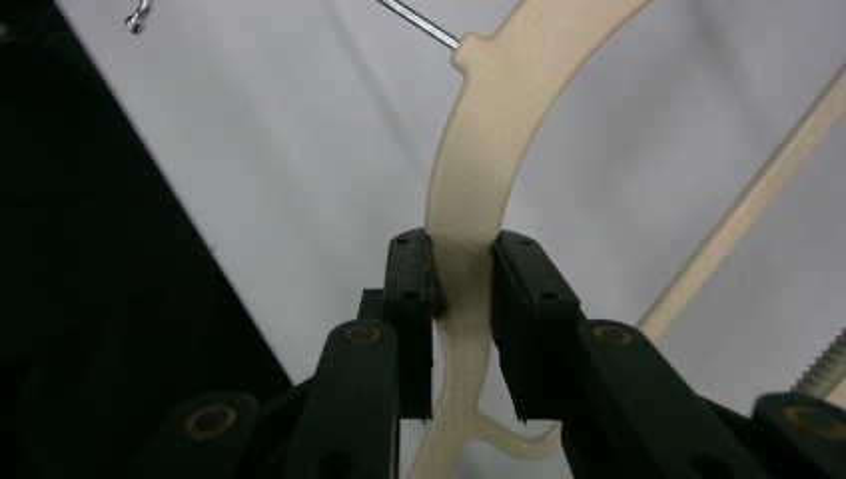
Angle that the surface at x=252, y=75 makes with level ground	0°
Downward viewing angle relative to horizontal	79°
